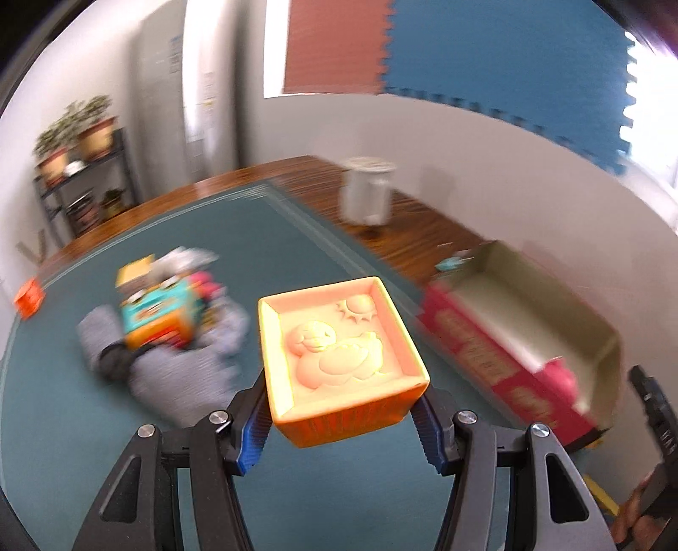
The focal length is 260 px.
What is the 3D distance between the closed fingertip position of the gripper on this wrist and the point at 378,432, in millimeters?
103

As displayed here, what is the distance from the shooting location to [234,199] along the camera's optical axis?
507mm

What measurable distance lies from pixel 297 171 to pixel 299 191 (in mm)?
162

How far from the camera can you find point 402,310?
0.959ft

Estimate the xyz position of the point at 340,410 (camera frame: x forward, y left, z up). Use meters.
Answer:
(0.078, 0.000, -0.036)

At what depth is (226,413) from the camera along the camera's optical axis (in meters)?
0.075

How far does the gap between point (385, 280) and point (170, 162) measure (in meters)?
1.368

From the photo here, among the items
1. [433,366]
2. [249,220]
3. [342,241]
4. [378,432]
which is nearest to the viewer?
[378,432]

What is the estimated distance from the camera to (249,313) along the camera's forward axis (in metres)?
0.280

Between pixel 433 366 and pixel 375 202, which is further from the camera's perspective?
pixel 375 202

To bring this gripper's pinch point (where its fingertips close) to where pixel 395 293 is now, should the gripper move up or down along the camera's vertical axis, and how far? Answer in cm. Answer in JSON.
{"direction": "up", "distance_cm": 4.0}

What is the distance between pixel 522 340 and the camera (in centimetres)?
26.0

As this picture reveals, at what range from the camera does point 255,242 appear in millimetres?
384

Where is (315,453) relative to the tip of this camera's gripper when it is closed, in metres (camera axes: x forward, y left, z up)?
(0.048, 0.021, -0.088)

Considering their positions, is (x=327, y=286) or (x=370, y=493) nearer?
(x=327, y=286)

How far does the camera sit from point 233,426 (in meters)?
0.070

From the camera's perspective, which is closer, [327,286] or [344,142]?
[327,286]

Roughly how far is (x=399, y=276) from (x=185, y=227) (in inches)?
15.84

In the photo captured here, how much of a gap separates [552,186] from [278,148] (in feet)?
3.420

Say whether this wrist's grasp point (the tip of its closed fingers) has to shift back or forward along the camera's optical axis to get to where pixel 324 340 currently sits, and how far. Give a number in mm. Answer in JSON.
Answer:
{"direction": "back", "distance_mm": 36}

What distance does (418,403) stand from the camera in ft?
0.295

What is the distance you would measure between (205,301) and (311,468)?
20.4 centimetres

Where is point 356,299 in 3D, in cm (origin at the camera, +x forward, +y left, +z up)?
(10.9, -0.6, -0.1)

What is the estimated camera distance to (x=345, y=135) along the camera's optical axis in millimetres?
634

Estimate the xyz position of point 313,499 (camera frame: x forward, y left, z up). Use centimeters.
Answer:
(15.0, 2.1, -15.1)

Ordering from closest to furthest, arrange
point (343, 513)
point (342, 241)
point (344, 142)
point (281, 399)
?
point (281, 399) < point (343, 513) < point (342, 241) < point (344, 142)

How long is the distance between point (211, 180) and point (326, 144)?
36.9 centimetres
